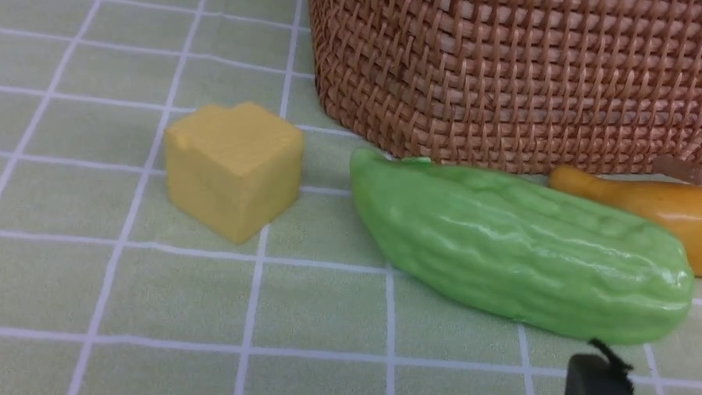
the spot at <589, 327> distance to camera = 24 cm
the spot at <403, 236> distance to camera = 24 cm
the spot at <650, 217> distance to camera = 26 cm
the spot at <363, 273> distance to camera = 26 cm
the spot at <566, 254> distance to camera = 23 cm
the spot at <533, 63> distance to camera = 27 cm
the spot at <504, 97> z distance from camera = 28 cm
